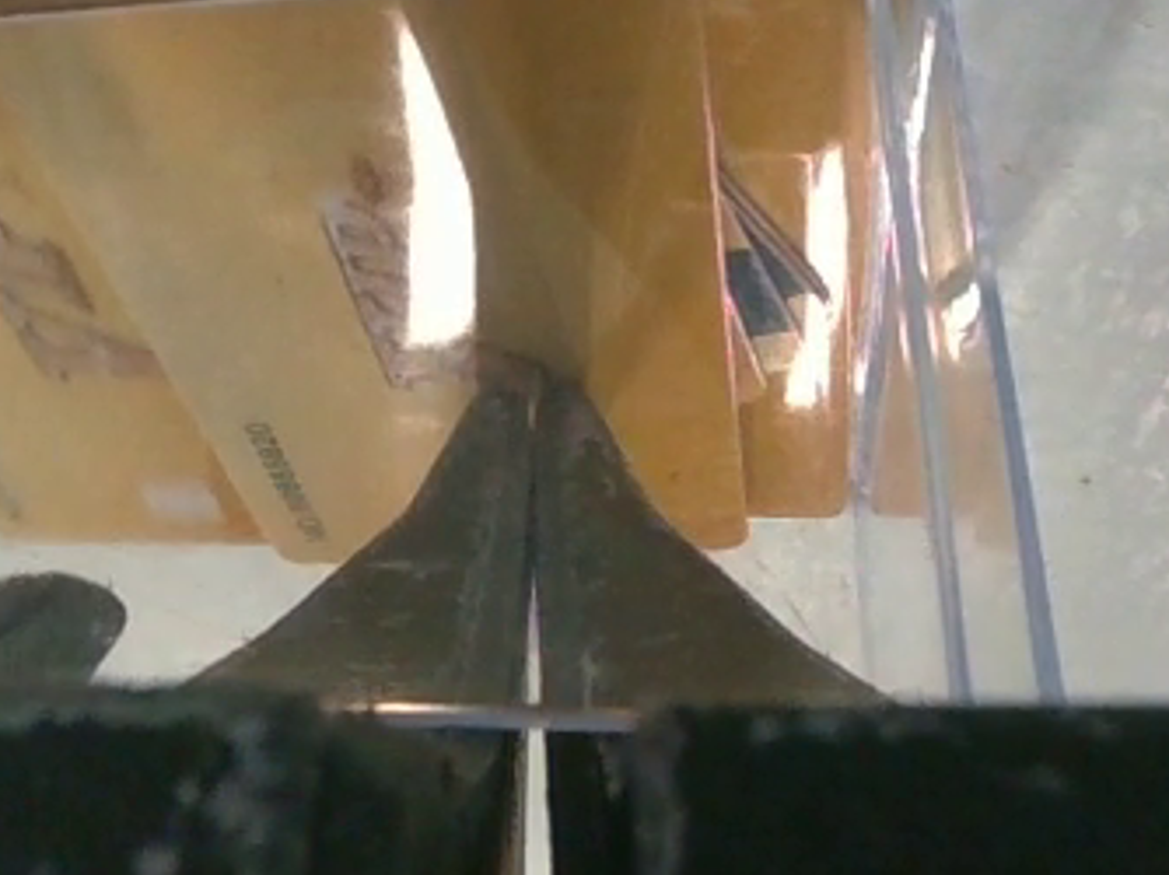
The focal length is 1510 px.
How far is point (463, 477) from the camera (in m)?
0.12
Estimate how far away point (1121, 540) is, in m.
0.17
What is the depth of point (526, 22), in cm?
11.1
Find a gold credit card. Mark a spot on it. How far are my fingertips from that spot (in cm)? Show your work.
Where the fingertips would meet: pixel (535, 418), depth ≈ 14.9 cm
Gold credit card: pixel (379, 176), depth ≈ 12.4 cm
Forward = object depth - fingertip depth = 12.4 - 14.9 = -2.5 cm
Right of the fingertips ≈ -1.3 cm
Down from the fingertips ≈ -2.3 cm
Distance = √(forward² + right² + down²) = √((-2.5)² + (-1.3)² + (-2.3)²) = 3.6 cm
